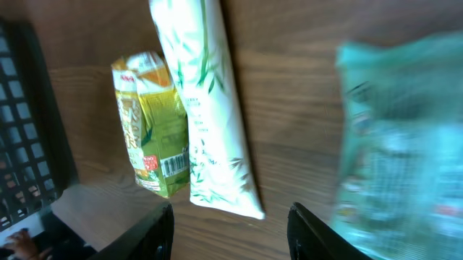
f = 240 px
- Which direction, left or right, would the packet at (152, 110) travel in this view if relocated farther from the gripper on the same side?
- left
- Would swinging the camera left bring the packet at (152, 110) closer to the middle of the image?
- yes
